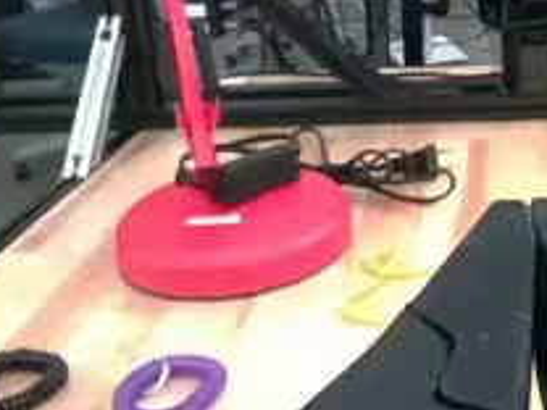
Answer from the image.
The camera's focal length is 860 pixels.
Taking point [172, 145] as the reference, how far behind it is point [1, 90] in depth? 15 centimeters
Can you see whether point [285, 77] or point [348, 295] is farther from the camera? point [285, 77]
From point [506, 300], how far is point [285, 77]? 81 centimeters
Estimate the camera's range to point [493, 180]. 63 centimeters
Can you tell if point [53, 274] is more than 30 centimeters away from the camera? yep
What is the depth value of point [506, 300]? 8 centimeters
